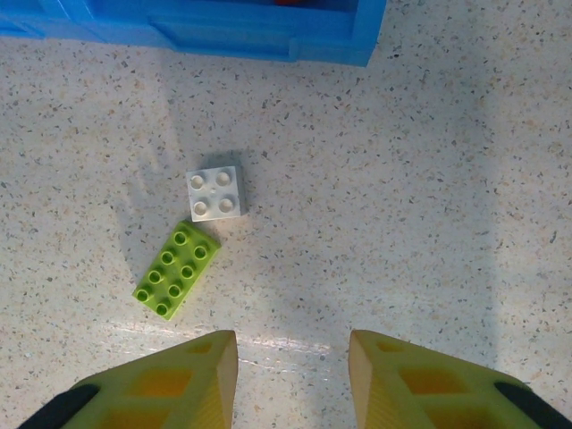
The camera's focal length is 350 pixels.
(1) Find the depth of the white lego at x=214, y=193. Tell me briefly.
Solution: 215 millimetres, roughly.
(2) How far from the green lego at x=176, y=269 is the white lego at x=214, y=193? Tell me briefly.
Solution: Close to 60 millimetres.
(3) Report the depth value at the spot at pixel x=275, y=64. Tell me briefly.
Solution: Approximately 223 millimetres.
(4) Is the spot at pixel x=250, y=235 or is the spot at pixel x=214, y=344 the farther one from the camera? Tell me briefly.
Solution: I'd go with the spot at pixel x=250, y=235.
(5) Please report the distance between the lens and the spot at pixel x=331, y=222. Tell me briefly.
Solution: I'd say 231 millimetres.
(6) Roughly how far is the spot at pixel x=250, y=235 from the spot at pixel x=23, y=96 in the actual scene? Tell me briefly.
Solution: They're about 184 millimetres apart.
